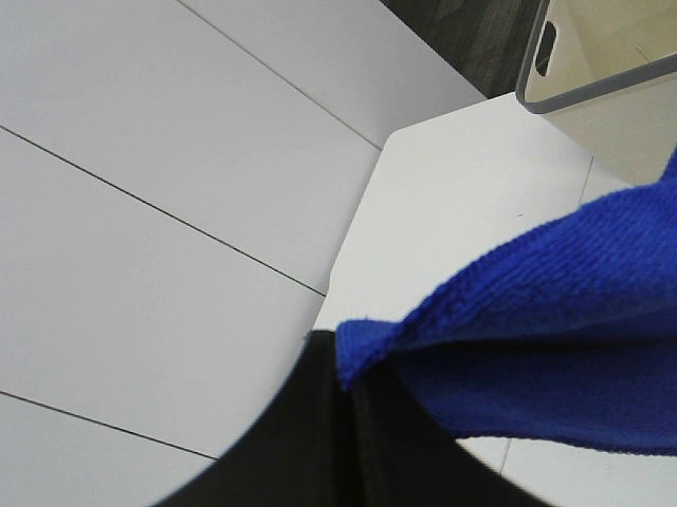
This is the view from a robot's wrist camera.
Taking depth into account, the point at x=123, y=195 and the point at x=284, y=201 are 0.35 meters apart.
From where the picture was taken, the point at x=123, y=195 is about 1.04 meters away.
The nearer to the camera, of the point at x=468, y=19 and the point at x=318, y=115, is the point at x=318, y=115.
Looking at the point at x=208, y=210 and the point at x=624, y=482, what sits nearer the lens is the point at x=624, y=482.
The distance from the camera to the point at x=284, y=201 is 1.21 meters.
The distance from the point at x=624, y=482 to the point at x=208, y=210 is 0.87 meters.
